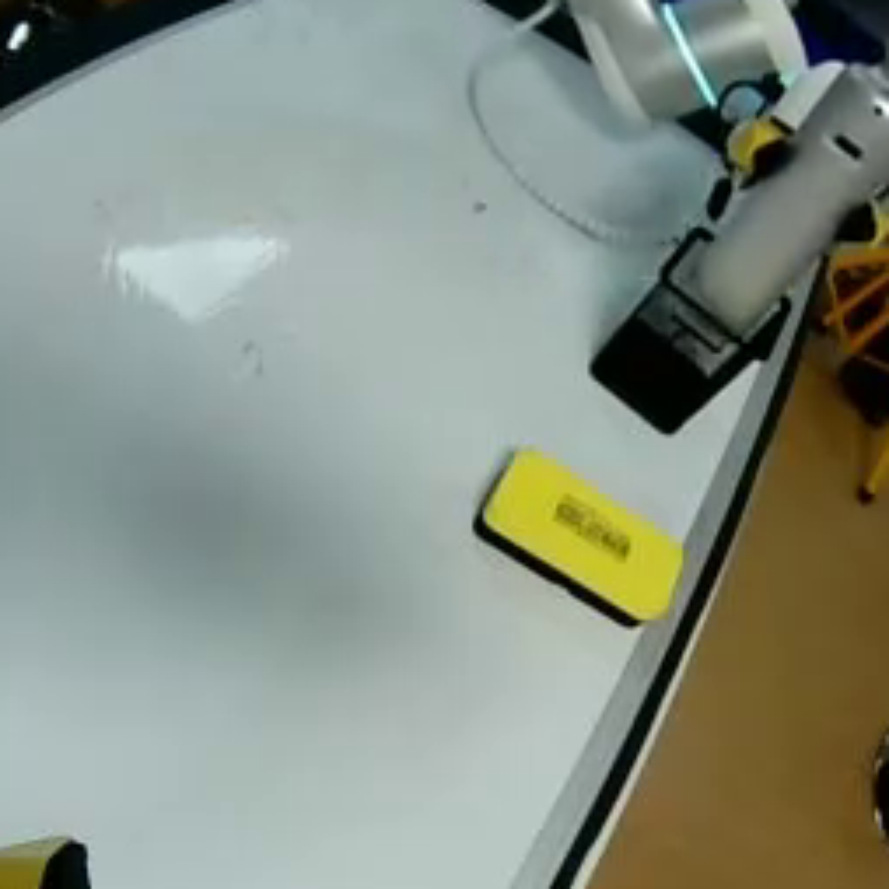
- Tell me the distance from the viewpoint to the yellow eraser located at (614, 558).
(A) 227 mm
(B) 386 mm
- (B) 386 mm
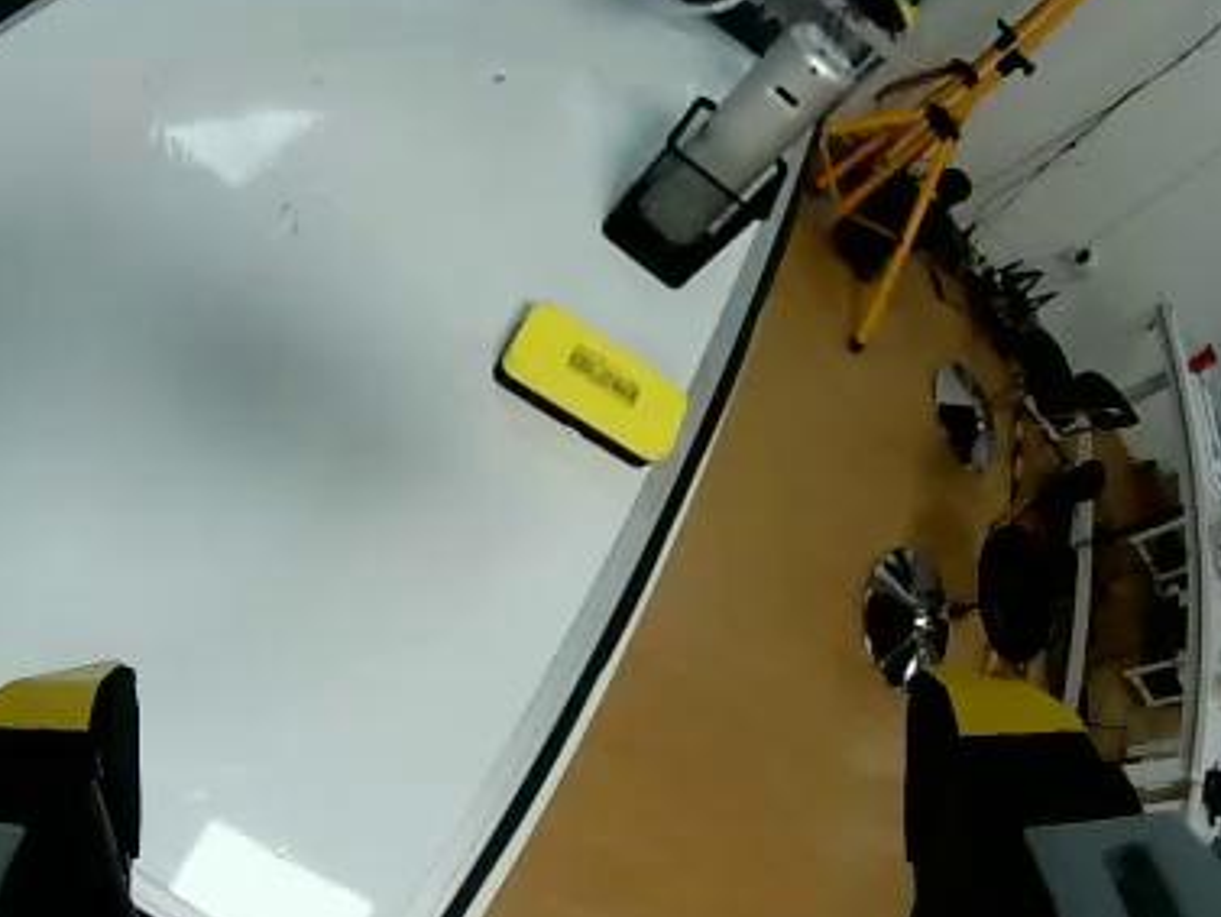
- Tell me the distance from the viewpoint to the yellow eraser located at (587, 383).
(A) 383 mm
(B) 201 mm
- (A) 383 mm
